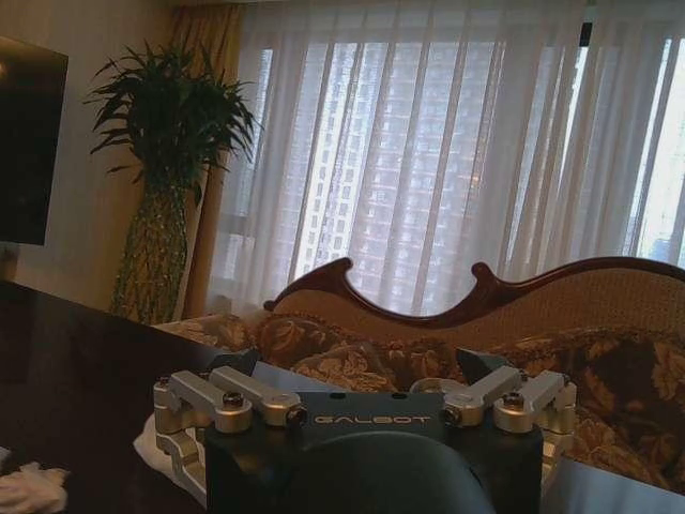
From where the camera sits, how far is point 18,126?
1.890 meters

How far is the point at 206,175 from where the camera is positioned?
2.506 m

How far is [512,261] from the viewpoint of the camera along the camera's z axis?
203.8cm

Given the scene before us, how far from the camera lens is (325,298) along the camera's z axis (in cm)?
173.4

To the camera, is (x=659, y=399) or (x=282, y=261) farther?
(x=282, y=261)

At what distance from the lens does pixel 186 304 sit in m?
2.616

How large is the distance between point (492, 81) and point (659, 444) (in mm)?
1708

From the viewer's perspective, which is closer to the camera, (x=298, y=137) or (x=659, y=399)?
(x=659, y=399)

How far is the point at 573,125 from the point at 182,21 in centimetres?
234.7

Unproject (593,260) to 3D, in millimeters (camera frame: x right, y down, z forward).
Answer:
(852, 4, 1389)

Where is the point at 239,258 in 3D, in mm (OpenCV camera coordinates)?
(-620, -6, 2627)

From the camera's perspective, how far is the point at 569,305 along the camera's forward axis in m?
1.385

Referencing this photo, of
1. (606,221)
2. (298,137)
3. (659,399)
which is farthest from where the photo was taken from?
(298,137)

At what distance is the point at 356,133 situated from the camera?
2.341 metres

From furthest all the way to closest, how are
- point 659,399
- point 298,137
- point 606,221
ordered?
point 298,137 > point 606,221 > point 659,399

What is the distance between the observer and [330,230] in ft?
7.825

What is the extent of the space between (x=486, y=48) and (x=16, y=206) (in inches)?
94.26

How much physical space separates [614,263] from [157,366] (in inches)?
56.21

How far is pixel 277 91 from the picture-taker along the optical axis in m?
2.545

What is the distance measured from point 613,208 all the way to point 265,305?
5.378ft

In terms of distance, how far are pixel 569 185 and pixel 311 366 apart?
1.490 metres

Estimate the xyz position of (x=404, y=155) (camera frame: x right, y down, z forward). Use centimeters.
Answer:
(35.1, -55.5, 224.0)
